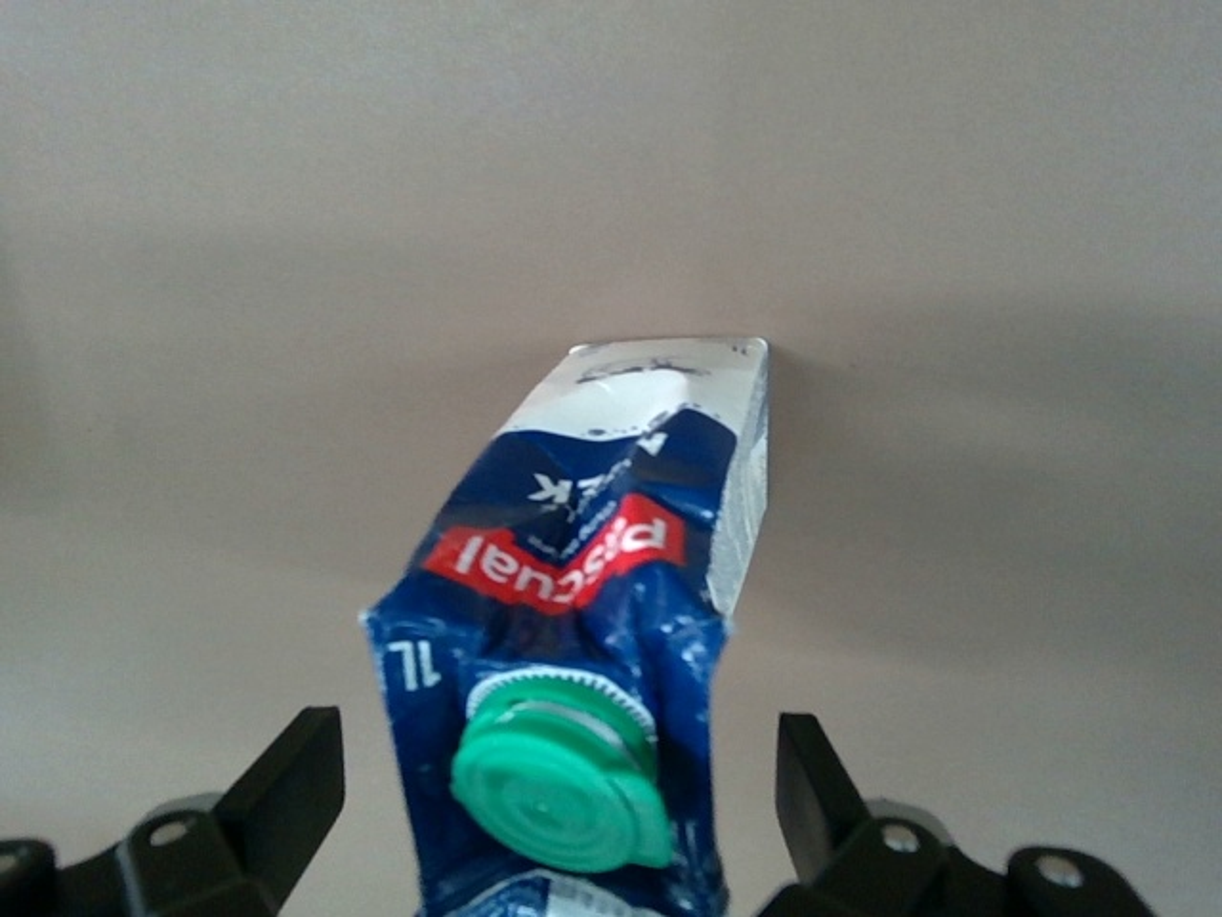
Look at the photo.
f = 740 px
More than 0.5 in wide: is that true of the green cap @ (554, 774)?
yes
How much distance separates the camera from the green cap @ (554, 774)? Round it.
roughly 11 cm
